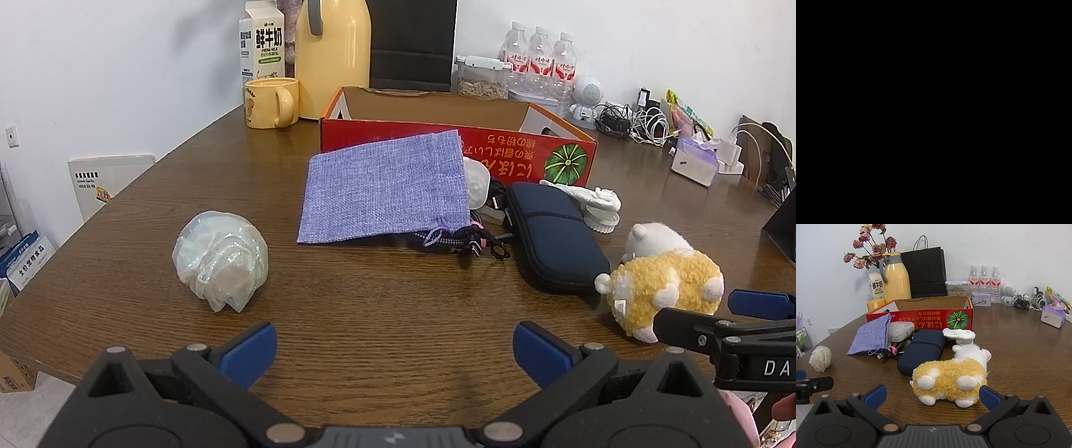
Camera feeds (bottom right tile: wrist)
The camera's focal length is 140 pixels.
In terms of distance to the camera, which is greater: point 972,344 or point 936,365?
point 972,344

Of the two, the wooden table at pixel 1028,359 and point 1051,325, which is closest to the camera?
wooden table at pixel 1028,359

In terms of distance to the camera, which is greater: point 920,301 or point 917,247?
point 917,247

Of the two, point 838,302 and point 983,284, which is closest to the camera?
point 983,284

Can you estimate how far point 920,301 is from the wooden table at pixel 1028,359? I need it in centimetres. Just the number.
48.5

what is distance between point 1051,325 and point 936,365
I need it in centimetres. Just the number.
56.8

